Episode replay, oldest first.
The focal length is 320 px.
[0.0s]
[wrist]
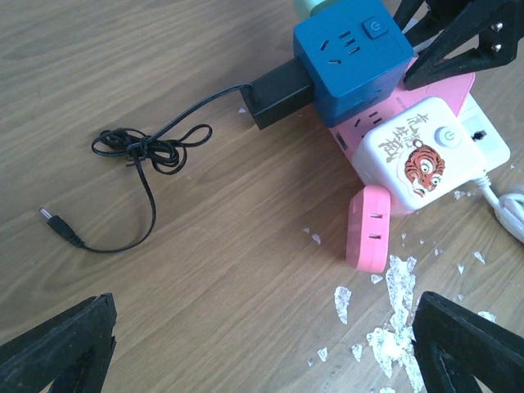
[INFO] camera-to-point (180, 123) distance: 25.7 cm
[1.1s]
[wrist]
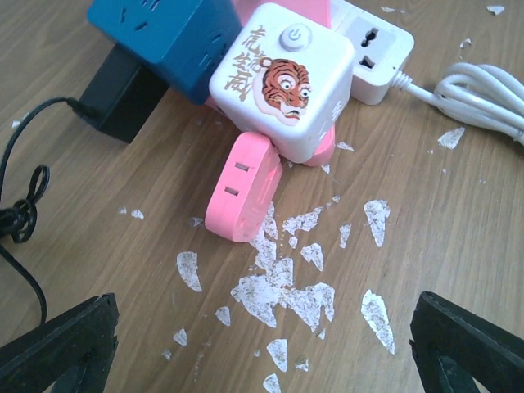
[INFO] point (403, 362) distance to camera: 18.5 cm
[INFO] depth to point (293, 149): 16.2 cm
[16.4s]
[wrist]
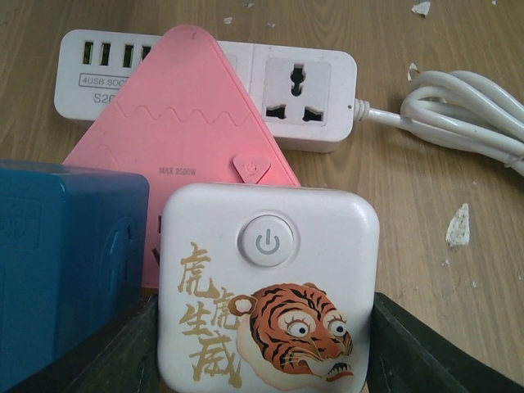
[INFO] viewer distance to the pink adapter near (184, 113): 13.6 cm
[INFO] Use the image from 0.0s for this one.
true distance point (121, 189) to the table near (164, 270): 6.6 cm
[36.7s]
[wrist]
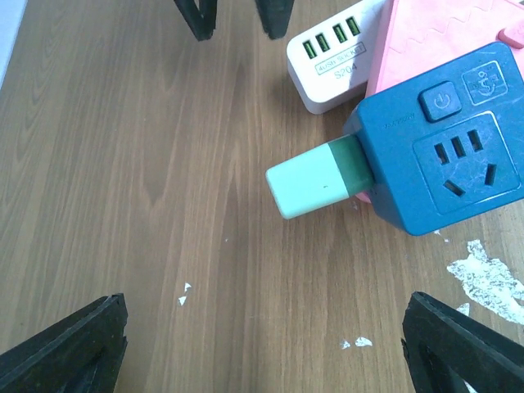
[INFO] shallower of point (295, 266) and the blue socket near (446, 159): The blue socket near (446, 159)
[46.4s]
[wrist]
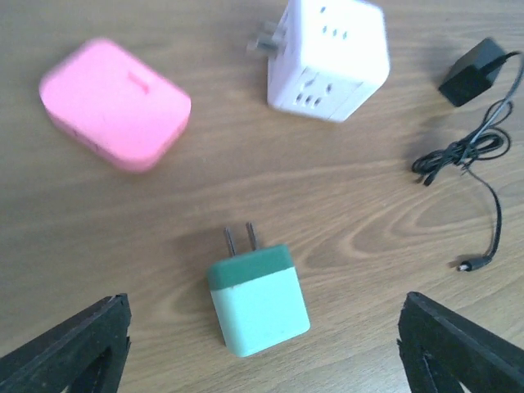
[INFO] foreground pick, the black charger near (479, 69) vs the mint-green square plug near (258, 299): The mint-green square plug
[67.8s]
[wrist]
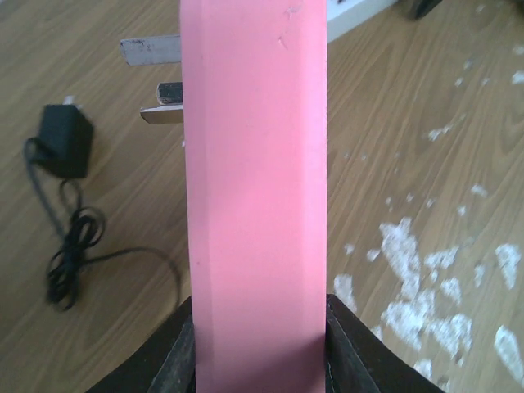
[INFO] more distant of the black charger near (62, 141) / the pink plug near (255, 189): The black charger
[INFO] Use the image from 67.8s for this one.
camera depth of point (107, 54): 30.6 cm
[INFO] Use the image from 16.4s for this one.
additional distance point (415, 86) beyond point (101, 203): 10.0 cm
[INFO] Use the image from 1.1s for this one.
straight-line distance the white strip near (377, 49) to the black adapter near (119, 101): 18.6 cm
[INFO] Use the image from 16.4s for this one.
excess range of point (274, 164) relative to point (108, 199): 3.0 cm
